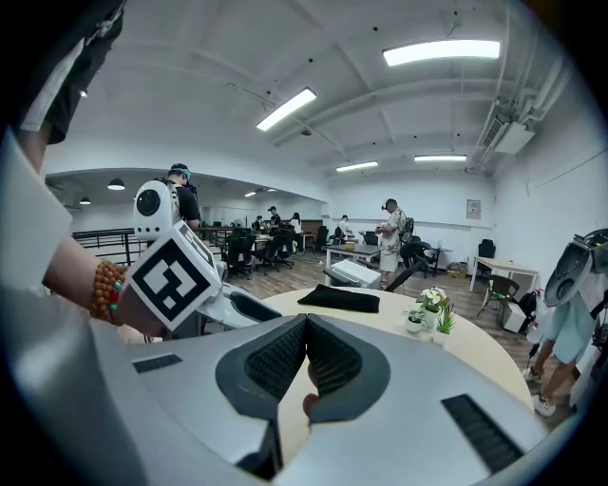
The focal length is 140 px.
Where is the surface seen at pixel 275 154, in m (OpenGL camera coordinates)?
(-0.876, 2.533, -3.570)

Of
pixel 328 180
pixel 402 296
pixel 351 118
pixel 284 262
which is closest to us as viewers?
pixel 402 296

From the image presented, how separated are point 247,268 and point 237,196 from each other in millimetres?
3138

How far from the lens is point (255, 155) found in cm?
315.6

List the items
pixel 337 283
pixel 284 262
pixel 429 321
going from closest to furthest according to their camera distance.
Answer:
pixel 429 321
pixel 337 283
pixel 284 262

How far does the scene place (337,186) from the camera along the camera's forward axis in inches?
209.08

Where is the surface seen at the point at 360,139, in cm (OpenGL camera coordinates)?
(137.4, 275.6, -311.6)

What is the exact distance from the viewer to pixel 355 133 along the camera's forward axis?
291.1 cm

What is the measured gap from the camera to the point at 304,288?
8.345 feet

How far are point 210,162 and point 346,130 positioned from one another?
3168 millimetres

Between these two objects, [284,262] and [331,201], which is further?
[331,201]

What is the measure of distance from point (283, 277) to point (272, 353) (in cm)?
303.5

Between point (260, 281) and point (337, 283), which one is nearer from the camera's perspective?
point (337, 283)

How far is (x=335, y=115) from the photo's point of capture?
225.6 centimetres

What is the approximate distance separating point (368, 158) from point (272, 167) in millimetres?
2707

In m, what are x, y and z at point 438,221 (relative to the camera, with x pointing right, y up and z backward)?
(3.917, 0.705, -3.406)

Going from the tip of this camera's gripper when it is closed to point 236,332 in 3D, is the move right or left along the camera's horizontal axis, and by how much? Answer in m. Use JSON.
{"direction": "left", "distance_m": 0.032}

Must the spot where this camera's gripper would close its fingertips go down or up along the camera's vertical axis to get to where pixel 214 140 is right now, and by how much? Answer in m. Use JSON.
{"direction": "up", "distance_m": 2.329}

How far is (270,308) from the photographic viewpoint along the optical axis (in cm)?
21.2

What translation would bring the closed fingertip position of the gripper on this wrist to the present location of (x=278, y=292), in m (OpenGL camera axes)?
(-0.466, -0.737, -2.182)

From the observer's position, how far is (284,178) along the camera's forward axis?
12.966 ft

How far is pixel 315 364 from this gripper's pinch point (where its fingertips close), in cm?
4.0

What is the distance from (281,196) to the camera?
5.525 m

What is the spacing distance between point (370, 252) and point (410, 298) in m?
1.552

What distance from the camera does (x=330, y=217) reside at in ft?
18.515

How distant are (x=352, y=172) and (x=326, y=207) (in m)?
1.690
